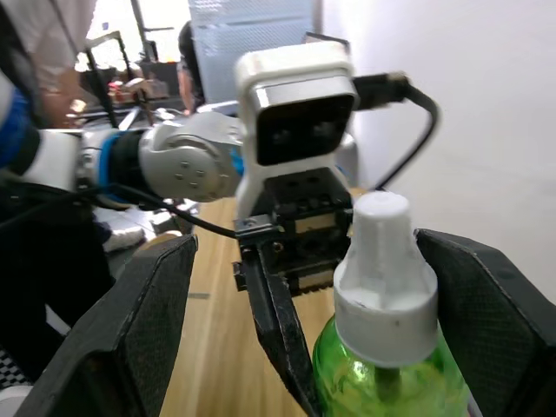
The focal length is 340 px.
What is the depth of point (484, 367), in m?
0.071
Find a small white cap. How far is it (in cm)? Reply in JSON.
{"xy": [385, 281], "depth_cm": 8.0}
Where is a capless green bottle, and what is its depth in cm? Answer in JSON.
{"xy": [385, 364], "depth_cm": 8.3}
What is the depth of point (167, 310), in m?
0.078
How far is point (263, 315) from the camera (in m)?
0.127
